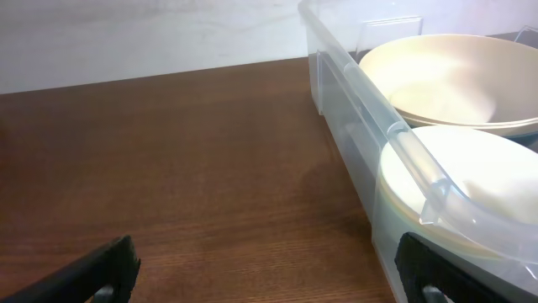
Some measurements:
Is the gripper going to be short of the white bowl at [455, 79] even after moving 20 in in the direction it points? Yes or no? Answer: No
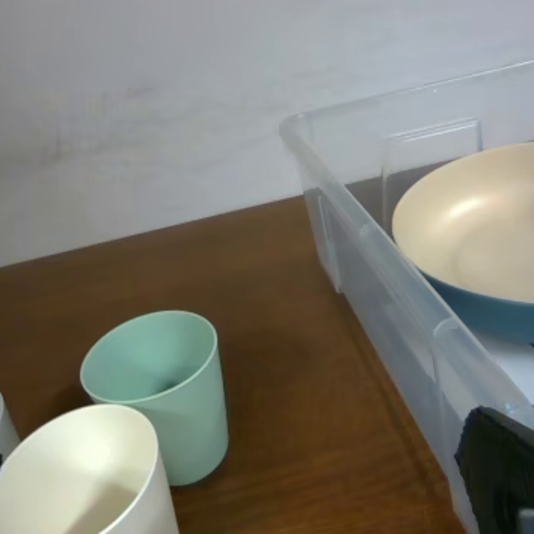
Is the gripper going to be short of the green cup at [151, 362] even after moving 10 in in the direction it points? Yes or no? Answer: No
